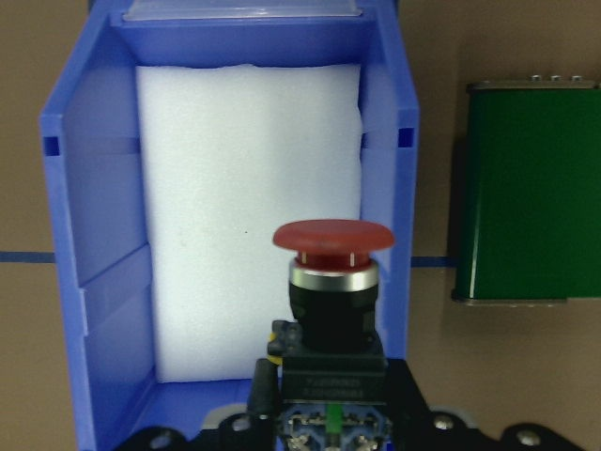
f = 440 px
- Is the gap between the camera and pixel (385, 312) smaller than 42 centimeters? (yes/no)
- yes
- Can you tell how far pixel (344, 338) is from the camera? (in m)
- 0.134 meters or so.
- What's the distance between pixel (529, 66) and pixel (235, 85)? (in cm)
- Best guess: 24.3 centimeters.
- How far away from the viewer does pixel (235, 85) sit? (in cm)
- Somewhere near 33.2 centimeters.
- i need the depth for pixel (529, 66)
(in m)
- It's about 0.362 meters away.
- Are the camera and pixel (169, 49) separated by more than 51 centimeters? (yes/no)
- no
